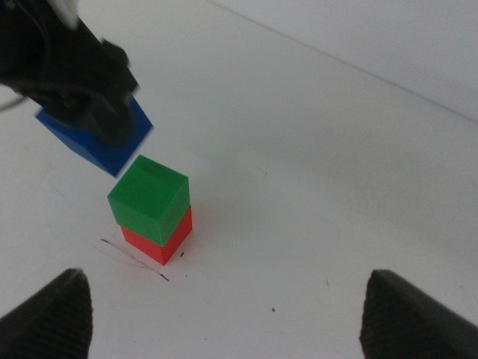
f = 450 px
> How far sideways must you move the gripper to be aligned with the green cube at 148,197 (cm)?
left: 5.4
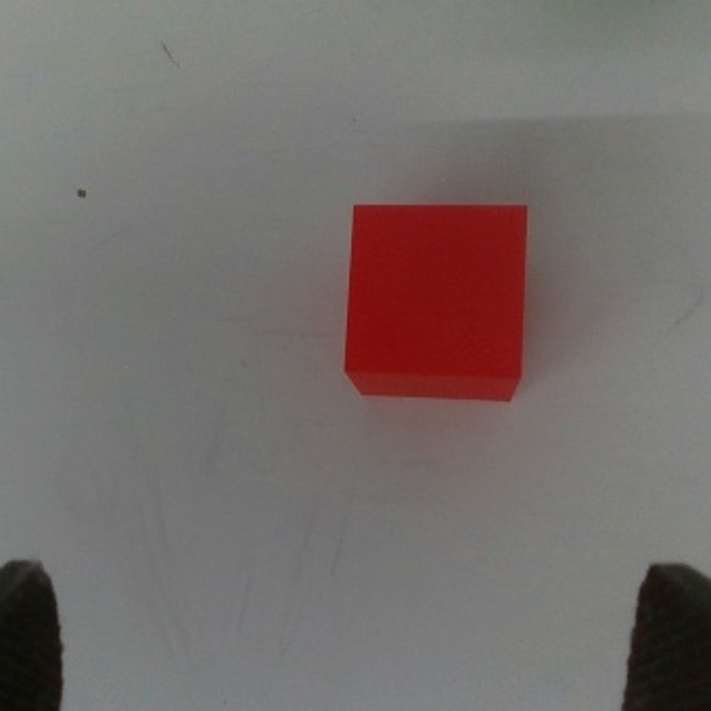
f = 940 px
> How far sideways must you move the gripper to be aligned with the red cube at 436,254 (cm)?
right: 3.3
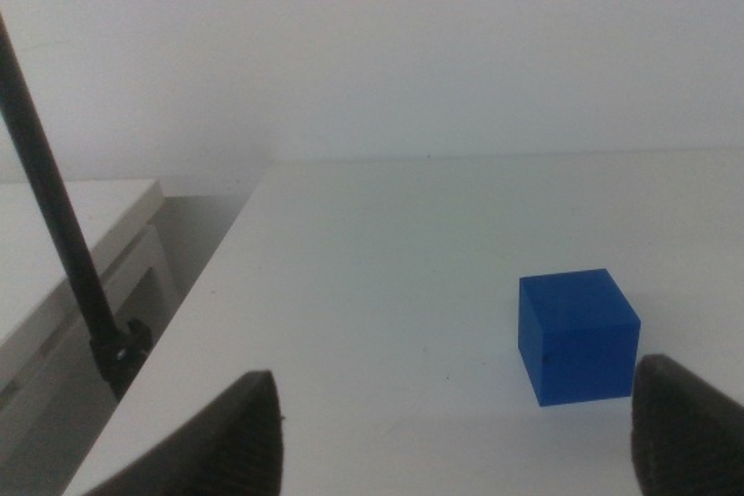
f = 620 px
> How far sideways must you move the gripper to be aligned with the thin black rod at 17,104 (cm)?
left: 26.9
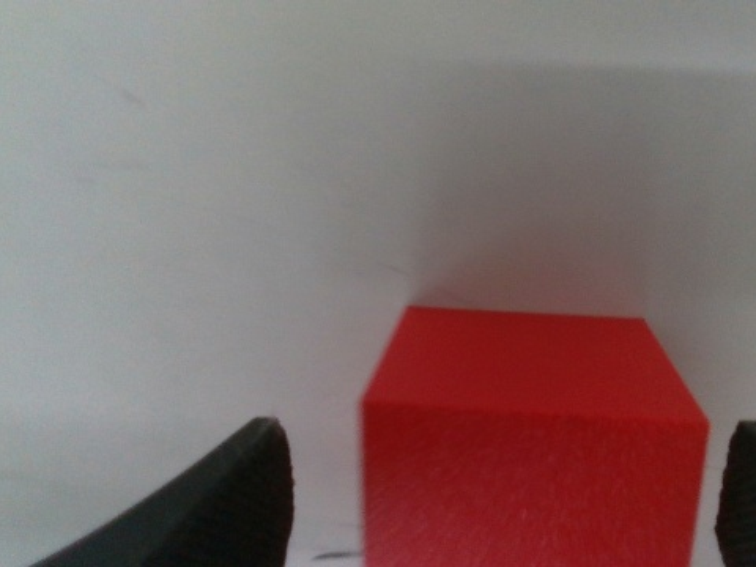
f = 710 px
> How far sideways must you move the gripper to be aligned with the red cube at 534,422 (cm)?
right: 0.4
